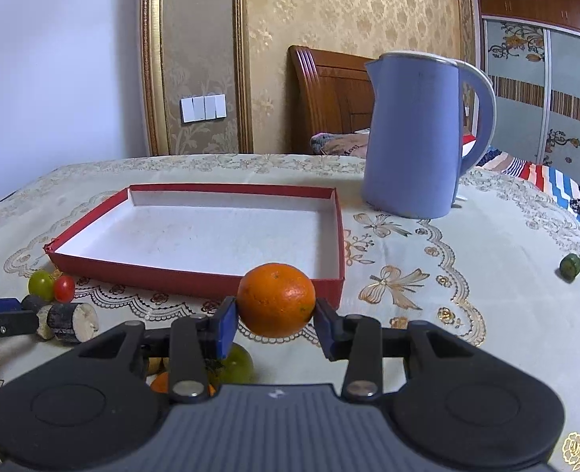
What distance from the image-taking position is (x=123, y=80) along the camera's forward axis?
33.24 inches

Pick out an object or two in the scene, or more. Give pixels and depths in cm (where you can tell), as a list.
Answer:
- small green fruit (570, 265)
- tall blue kettle (415, 134): 35.9 cm
- red tray (200, 283): 24.1 cm

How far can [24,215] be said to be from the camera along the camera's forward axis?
415 mm

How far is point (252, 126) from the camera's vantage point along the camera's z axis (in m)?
1.188

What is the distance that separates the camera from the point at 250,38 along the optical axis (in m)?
1.019

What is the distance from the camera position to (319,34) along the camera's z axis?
1.202m

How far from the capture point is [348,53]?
4.413 ft

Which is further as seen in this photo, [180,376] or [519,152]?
[519,152]

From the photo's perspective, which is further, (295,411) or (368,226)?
(368,226)

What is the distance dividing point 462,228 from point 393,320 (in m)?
0.228

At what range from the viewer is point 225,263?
11.90 inches

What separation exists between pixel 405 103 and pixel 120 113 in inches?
38.80

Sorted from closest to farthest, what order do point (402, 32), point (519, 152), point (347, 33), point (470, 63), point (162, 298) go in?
point (162, 298)
point (347, 33)
point (402, 32)
point (470, 63)
point (519, 152)

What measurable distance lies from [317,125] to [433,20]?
1648mm

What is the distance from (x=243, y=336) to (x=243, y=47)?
43.58 inches

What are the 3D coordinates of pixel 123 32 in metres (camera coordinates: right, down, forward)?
(-0.596, -0.739, 0.759)

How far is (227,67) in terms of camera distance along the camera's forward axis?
3.228ft

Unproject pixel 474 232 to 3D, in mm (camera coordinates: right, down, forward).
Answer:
(262, -4, 361)
